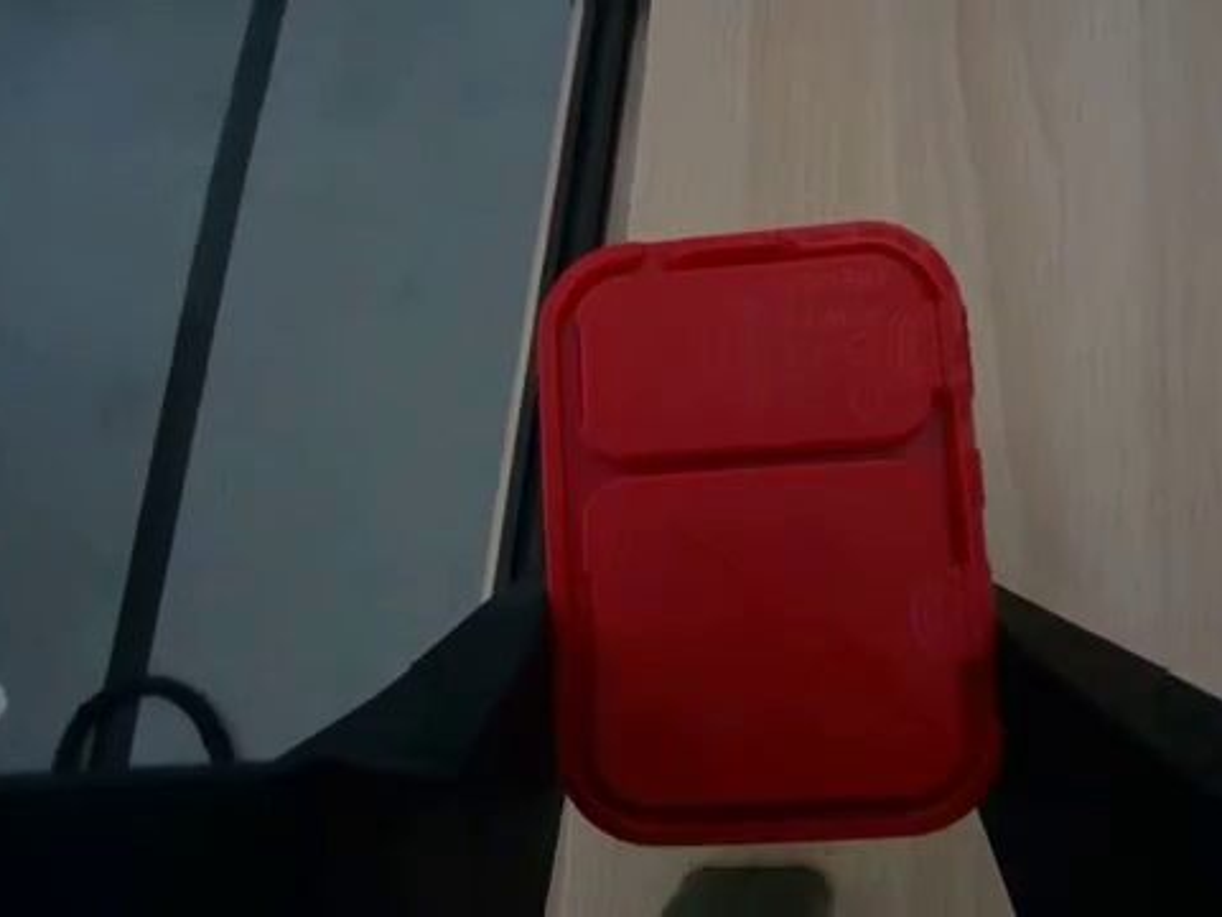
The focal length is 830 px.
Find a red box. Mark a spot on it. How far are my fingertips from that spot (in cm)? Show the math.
Where the fingertips would meet: pixel (785, 610), depth ≈ 11.0 cm
Red box: pixel (767, 523), depth ≈ 8.3 cm
Ahead = object depth - fingertip depth = 8.3 - 11.0 = -2.7 cm
Right of the fingertips ≈ -0.4 cm
Down from the fingertips ≈ -1.3 cm
Distance = sqrt(ahead^2 + right^2 + down^2) = sqrt((-2.7)^2 + (-0.4)^2 + (-1.3)^2) = 3.0 cm
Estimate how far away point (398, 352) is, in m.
1.242
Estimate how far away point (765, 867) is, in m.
0.164
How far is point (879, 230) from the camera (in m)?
0.087
